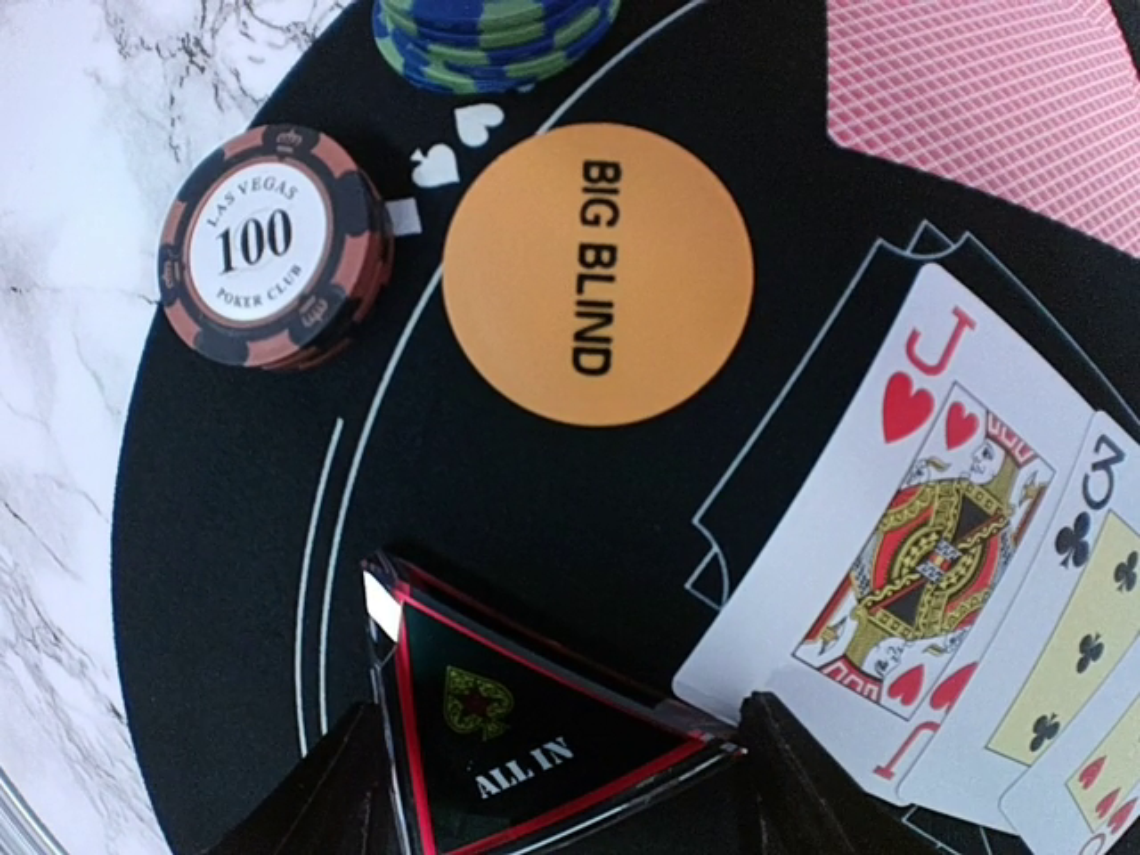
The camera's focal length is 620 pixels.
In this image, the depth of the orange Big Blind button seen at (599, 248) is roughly 9.2 cm.
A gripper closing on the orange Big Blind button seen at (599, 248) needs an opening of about 4.8 cm.
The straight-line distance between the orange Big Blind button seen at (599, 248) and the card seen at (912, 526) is 7.1 cm.
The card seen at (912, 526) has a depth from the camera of 9.4 cm.
